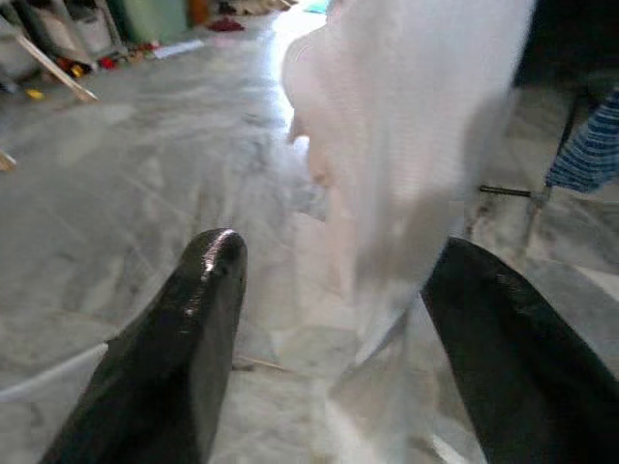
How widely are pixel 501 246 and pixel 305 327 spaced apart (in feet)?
2.037

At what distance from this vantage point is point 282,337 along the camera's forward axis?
0.918 metres

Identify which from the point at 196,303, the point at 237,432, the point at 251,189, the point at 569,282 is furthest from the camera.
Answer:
the point at 251,189

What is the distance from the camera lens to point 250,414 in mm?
816

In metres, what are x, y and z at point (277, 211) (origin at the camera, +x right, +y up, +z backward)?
(-0.114, 0.061, -1.191)

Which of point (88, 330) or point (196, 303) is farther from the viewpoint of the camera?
point (88, 330)

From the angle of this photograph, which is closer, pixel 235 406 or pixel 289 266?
pixel 235 406

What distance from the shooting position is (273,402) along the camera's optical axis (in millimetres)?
832

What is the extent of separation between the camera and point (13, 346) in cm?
88.1

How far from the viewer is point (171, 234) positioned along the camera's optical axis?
1.114m

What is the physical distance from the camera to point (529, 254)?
109.3 centimetres

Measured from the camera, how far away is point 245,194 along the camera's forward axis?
1.236m

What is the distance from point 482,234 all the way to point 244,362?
0.770 meters

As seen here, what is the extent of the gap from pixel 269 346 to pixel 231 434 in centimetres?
19.7

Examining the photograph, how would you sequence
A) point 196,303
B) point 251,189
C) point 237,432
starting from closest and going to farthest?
1. point 196,303
2. point 237,432
3. point 251,189

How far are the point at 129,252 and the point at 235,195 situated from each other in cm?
35.5

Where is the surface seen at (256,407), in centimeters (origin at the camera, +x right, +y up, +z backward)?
(-12.2, -37.6, -82.4)

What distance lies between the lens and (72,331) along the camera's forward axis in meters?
0.905

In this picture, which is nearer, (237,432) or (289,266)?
(237,432)

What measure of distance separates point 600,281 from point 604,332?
0.158m

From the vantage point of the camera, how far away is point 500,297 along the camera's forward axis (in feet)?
0.230

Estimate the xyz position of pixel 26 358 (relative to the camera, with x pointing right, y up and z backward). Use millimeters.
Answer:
(-647, -286, -866)

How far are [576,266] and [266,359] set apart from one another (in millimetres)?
870
